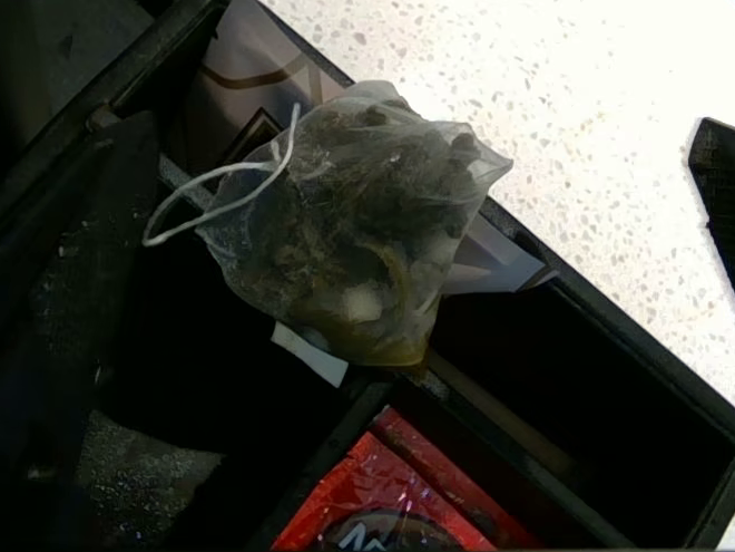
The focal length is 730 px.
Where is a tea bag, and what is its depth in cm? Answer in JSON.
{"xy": [350, 223], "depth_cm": 12.6}
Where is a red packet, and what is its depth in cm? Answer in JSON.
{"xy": [376, 506], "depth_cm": 17.3}
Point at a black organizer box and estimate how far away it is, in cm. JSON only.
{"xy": [731, 449], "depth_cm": 16.6}
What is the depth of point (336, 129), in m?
0.13
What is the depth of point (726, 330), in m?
0.30
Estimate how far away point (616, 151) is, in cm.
30.8
